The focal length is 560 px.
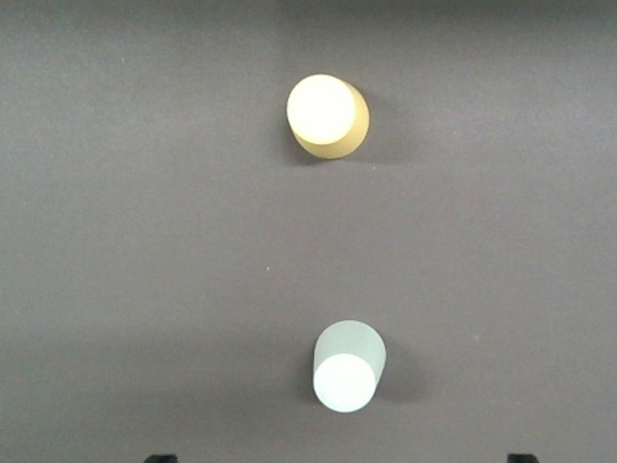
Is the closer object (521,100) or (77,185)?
(521,100)

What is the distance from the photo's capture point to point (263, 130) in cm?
57.0

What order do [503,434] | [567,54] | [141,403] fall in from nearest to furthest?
[567,54]
[503,434]
[141,403]

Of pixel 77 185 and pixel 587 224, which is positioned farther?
pixel 77 185

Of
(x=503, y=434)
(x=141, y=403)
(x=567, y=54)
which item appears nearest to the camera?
(x=567, y=54)

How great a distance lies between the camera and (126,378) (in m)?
0.616

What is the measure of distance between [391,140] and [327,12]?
0.135 metres

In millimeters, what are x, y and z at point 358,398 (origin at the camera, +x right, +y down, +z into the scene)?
(43, 146, 474)

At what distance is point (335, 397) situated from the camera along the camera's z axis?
47.5cm

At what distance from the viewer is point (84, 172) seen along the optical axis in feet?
1.963

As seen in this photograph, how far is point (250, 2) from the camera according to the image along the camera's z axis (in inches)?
22.04

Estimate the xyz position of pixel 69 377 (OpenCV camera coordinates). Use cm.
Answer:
(-25.8, 16.0, 62.4)

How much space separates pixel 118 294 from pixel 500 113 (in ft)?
1.419

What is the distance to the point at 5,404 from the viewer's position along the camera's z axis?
637 mm

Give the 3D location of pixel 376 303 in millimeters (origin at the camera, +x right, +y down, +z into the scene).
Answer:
(72, 75, 571)

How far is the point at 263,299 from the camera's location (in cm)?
58.6

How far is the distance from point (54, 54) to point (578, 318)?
0.589 meters

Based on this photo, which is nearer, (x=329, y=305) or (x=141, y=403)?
(x=329, y=305)

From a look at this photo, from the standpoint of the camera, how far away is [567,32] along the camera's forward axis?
1.711 ft

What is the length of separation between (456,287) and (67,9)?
0.470 metres

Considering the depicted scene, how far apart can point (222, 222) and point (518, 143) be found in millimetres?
306

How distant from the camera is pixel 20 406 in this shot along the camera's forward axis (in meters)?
0.635
